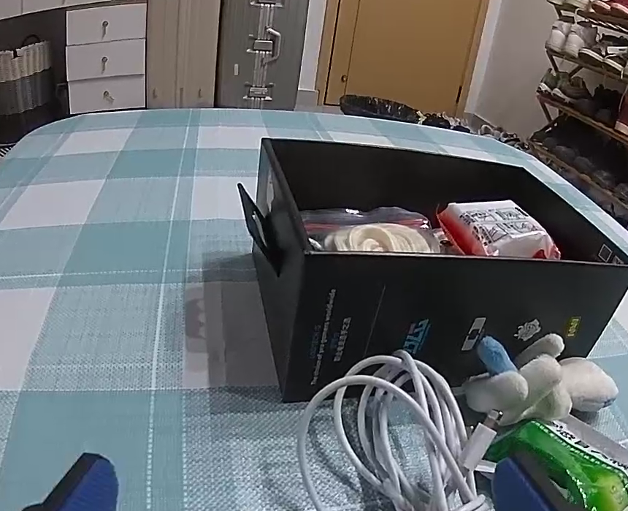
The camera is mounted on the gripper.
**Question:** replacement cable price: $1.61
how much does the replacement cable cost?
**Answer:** the replacement cable costs $1.61.

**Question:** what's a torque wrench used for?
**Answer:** it's used to tighten a bolt or nut to a specific torque so it isn't too loose or too tight.

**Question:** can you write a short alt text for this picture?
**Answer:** an open black box with a few things inside, next to a coiled white cable and a small soft toy.

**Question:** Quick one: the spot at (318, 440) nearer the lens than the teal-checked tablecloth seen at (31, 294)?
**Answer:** Yes

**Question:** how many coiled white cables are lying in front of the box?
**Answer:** just one

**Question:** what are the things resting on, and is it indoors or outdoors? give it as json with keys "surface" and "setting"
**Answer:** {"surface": "table with a checked cloth", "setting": "indoors"}

